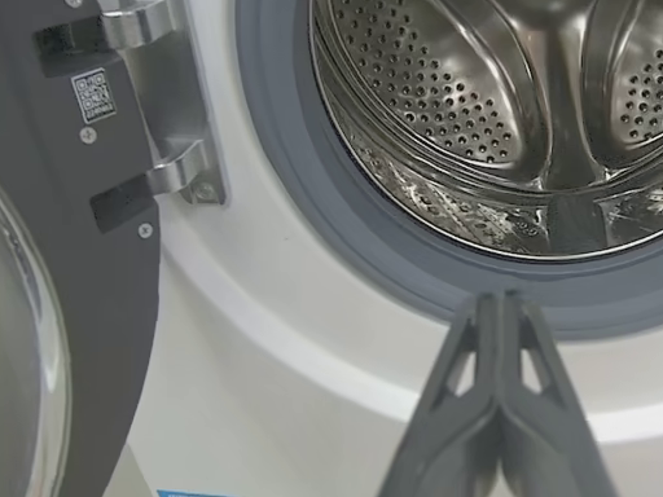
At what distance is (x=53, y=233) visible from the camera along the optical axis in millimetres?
321

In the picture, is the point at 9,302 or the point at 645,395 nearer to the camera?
the point at 9,302

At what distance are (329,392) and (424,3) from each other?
44.9 cm

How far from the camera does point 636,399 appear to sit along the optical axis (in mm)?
410

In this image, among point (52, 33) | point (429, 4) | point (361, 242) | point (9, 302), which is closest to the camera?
point (9, 302)

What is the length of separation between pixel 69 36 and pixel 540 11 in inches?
19.53

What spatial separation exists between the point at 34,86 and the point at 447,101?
0.52 meters

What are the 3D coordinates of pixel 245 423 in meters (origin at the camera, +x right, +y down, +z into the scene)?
(-0.060, 0.127, 0.489)

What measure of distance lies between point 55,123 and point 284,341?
198mm

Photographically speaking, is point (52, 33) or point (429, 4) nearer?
point (52, 33)

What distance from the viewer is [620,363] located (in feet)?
1.31

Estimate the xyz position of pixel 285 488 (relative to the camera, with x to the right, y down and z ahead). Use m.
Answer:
(-0.035, 0.190, 0.524)

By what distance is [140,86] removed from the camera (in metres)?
0.38

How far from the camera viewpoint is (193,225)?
428mm

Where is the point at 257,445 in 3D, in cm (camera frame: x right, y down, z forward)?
(-5.3, 14.7, 50.0)

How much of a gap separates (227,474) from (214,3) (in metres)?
0.35

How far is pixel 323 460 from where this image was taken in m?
0.49

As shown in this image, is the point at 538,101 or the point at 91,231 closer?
the point at 91,231

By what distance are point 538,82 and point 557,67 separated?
2.7 centimetres

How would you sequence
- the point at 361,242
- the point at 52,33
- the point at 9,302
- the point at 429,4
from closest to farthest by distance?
the point at 9,302, the point at 52,33, the point at 361,242, the point at 429,4

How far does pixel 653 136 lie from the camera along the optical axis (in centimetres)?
69.0

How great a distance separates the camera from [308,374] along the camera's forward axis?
447 millimetres

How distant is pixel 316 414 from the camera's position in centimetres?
46.6
